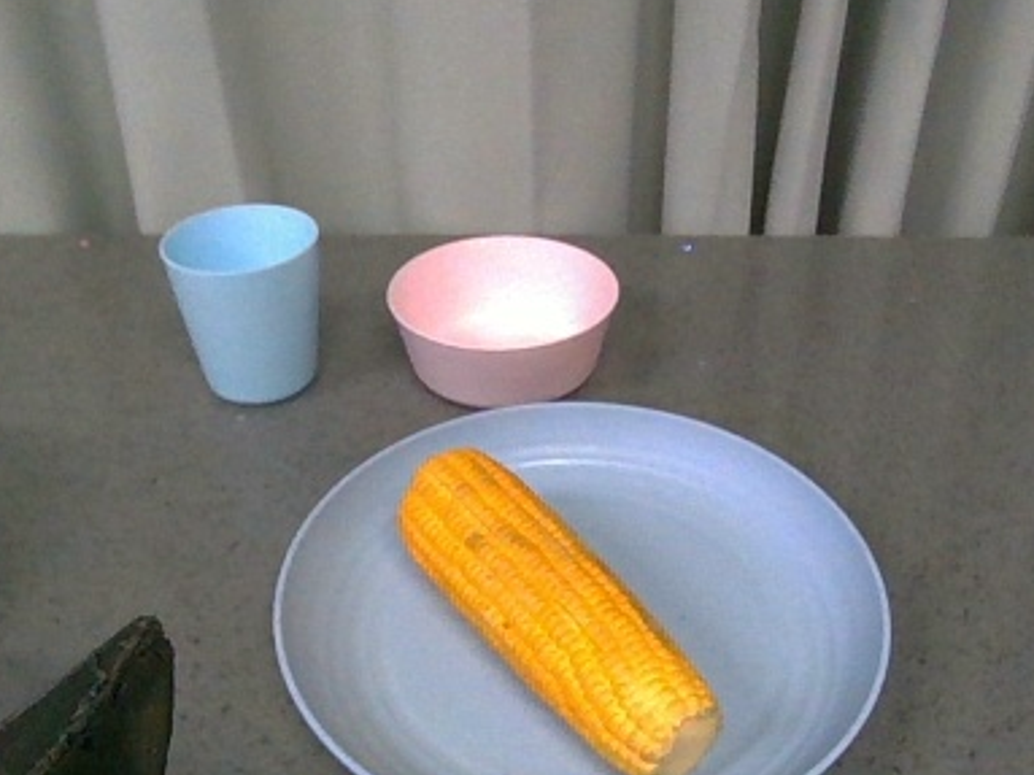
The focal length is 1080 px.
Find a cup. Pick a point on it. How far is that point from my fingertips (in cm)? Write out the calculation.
Where the fingertips would meet: at (609, 642), depth ≈ 10.0 cm
Cup: at (268, 322), depth ≈ 51.8 cm
Ahead = object depth − fingertip depth = 51.8 − 10.0 = 41.8 cm
Right of the fingertips ≈ -13.1 cm
Down from the fingertips ≈ -6.0 cm
Distance = √(ahead² + right² + down²) = √(41.8² + (-13.1)² + (-6.0)²) = 44.2 cm
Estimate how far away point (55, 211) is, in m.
0.72
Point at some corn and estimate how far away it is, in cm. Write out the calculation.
Position in the image: (508, 563)
Edge pixels: (509, 661), (608, 569)
Apparent span = √((608 − 509)² + (661 − 569)²) = 135 px
Actual span ≈ 4.7 cm
Distance from the camera = focal length × actual span / apparent span = 1080 × 4.7 / 135 = 37.6 cm
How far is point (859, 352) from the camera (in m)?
0.59
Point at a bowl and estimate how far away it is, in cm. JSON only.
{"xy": [503, 314], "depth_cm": 60.1}
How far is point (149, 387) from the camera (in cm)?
56.7
